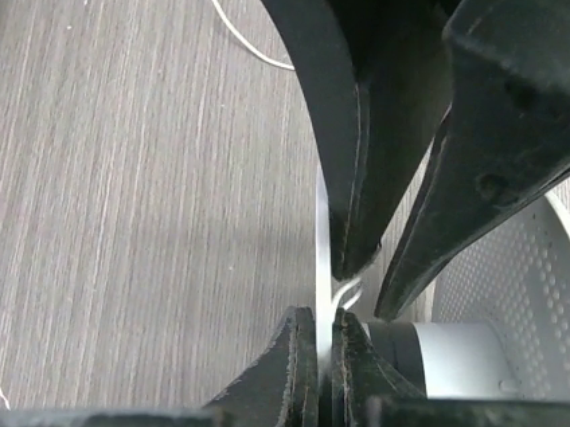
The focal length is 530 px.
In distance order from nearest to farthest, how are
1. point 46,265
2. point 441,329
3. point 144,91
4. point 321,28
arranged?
point 321,28, point 441,329, point 46,265, point 144,91

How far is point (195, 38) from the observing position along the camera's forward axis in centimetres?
36.6

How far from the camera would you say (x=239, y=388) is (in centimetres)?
8.8

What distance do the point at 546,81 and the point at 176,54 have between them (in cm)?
33.4

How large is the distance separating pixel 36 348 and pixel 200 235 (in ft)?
0.372

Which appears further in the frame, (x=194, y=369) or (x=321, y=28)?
(x=194, y=369)

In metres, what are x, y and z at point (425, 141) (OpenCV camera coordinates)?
(0.040, -0.021, 0.151)

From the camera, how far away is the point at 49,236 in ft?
1.086

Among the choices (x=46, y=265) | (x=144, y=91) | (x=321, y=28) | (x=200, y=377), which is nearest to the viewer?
(x=321, y=28)

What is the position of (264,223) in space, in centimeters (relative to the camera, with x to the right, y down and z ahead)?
(-1.2, 0.7, 32.4)

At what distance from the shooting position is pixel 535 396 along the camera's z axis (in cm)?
14.7

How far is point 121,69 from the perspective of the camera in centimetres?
36.3

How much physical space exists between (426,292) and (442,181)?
0.195m

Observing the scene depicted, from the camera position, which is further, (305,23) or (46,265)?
(46,265)

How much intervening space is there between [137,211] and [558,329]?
0.257 meters

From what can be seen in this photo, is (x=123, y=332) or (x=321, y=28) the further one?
(x=123, y=332)

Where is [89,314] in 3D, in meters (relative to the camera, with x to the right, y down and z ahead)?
(-0.114, 0.060, 0.315)

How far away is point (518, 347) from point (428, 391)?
0.032 meters

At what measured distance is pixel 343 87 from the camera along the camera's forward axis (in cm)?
10.3

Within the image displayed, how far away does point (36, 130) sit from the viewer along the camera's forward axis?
0.353 metres

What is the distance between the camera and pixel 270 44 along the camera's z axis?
0.361 m

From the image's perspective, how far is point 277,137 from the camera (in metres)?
0.341

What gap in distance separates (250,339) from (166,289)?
58mm
